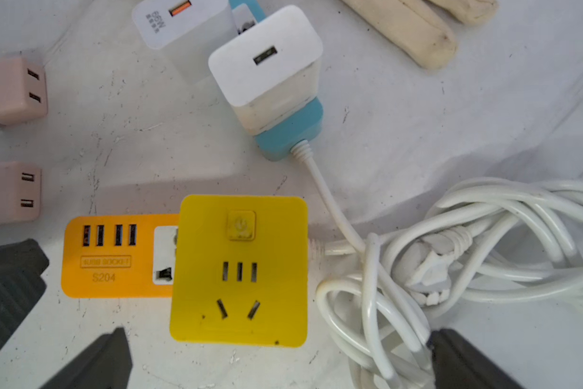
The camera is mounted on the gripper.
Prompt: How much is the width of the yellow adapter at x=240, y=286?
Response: 2.3 inches

